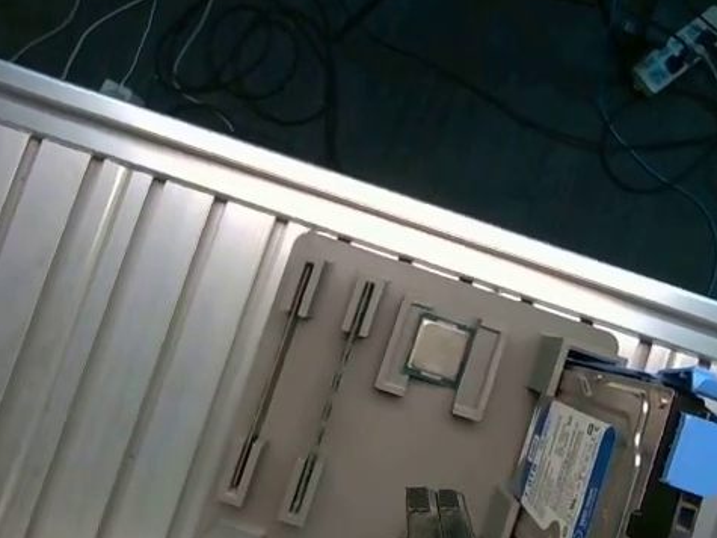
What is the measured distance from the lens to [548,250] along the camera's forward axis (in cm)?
36.6

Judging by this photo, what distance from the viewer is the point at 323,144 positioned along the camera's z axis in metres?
1.209

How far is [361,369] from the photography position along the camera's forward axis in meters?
0.357

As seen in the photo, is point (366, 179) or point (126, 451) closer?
point (126, 451)

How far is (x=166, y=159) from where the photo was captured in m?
0.380

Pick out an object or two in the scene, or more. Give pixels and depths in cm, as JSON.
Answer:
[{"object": "holder tray", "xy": [358, 435], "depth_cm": 35.4}, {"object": "memory sticks", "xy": [270, 383], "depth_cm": 34.9}, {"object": "CPU chip", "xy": [433, 348], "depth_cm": 34.7}, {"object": "disk", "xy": [584, 470], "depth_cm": 25.2}]

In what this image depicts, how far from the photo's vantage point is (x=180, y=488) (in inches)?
14.29

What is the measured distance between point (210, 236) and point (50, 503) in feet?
0.609

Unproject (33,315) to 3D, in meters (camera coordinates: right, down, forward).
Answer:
(-0.196, 0.028, 0.374)

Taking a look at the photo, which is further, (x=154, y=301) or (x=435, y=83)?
(x=435, y=83)

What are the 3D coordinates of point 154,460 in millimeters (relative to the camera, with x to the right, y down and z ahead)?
(-122, 115, 365)

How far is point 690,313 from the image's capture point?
0.358 meters

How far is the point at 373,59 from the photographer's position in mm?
1218

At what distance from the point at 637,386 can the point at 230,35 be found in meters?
1.198

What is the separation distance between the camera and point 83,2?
1.275 m

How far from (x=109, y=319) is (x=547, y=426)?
0.870ft

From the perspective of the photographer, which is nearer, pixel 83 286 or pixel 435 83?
pixel 83 286

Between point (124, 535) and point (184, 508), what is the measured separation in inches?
1.53
